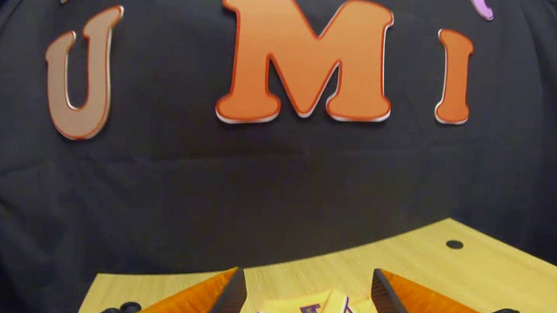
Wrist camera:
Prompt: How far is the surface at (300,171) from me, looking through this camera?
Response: 53.7 cm

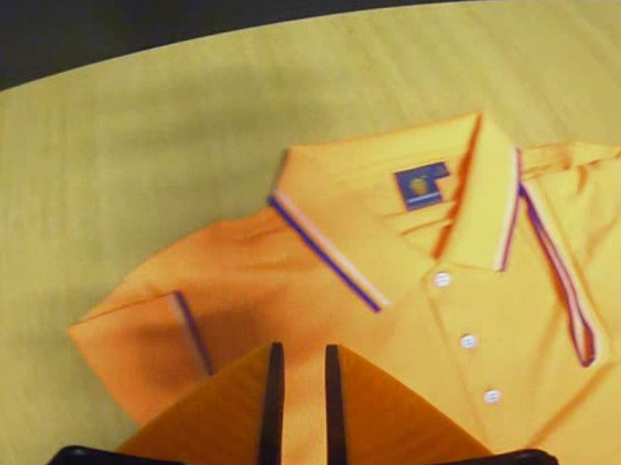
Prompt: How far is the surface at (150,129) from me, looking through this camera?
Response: 32.1 cm

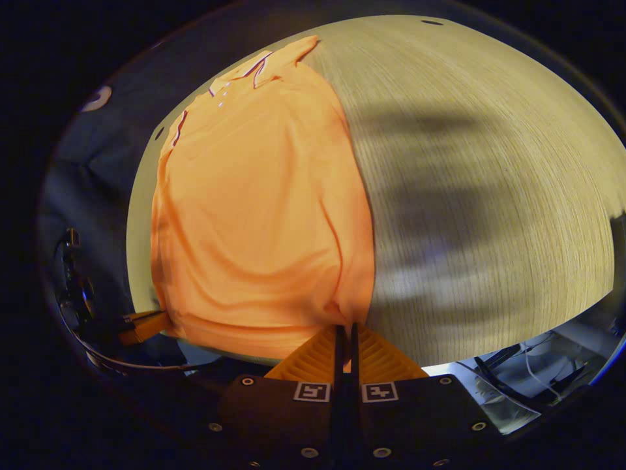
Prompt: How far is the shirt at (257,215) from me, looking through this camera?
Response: 17.8 cm

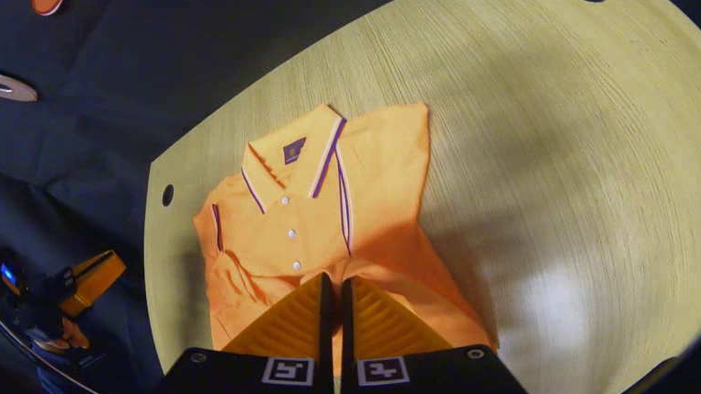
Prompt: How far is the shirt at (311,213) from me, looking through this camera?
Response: 32.4 cm

